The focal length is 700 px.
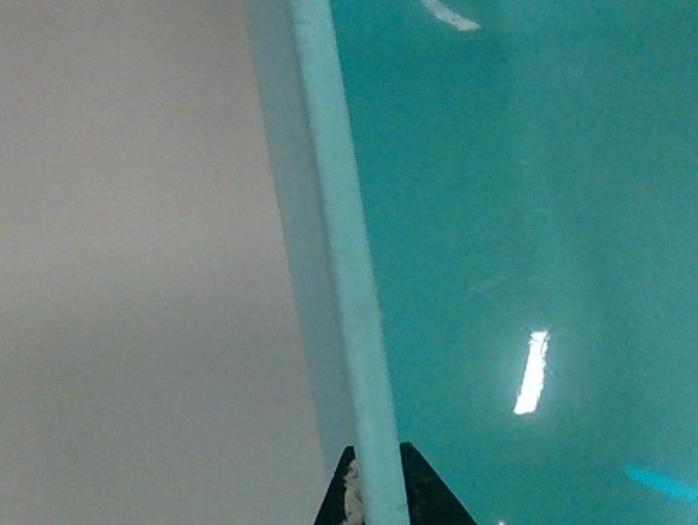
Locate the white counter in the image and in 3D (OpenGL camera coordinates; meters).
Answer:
(14,321), at (-0.138, -0.024, -0.278)

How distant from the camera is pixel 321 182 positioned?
0.073 metres

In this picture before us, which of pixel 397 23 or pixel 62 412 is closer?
pixel 397 23

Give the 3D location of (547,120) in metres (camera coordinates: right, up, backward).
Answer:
(0.054, 0.039, -0.196)

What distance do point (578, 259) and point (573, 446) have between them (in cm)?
4.9

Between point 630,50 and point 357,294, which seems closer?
point 357,294

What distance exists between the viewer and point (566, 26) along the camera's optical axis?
0.202 meters

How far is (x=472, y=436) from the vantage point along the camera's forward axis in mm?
168

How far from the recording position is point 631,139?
200 millimetres

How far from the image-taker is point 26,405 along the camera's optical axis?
261 mm

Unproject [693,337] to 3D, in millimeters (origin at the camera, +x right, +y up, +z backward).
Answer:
(92, -20, -188)

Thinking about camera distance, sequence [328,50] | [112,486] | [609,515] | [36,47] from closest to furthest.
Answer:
[328,50], [609,515], [112,486], [36,47]

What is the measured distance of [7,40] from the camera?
339 millimetres

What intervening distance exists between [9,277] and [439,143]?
19.8cm

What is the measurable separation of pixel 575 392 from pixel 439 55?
0.096 m

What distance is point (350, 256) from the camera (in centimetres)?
7.4

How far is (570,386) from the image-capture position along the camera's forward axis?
6.98 inches

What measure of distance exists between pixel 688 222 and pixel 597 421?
0.209 ft
